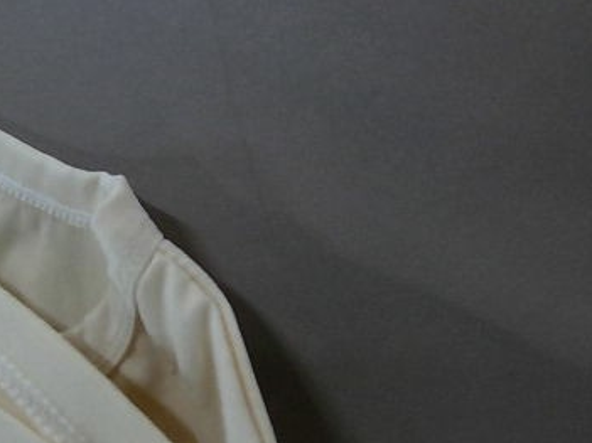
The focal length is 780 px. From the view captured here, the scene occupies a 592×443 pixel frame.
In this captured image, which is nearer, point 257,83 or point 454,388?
point 454,388

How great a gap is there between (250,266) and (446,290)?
49 millimetres

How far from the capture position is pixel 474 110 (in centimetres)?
18.8

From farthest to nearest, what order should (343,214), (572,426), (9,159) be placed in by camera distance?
(9,159), (343,214), (572,426)

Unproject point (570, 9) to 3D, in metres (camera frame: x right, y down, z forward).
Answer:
(0.061, -0.047, 0.184)

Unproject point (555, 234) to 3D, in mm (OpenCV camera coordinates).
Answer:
(57, 3, 180)

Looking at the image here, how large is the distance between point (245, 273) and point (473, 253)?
0.056 meters

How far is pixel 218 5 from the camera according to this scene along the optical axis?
0.211 meters

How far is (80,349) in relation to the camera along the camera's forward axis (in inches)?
8.06

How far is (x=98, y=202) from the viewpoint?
210 millimetres

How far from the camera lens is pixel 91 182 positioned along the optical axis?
211 mm

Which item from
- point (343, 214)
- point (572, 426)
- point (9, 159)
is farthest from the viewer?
point (9, 159)

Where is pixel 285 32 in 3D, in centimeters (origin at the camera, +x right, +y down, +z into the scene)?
(-0.3, -4.9, 20.5)

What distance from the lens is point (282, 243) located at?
0.654ft

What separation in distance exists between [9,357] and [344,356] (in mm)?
88

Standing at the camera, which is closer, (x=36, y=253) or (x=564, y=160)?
(x=564, y=160)

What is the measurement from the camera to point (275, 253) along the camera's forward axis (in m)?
0.200

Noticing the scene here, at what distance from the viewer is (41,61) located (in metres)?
0.227

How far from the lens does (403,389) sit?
7.36 inches

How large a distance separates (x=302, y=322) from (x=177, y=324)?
0.103 ft

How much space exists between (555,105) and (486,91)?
15 mm

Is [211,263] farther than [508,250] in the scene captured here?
Yes
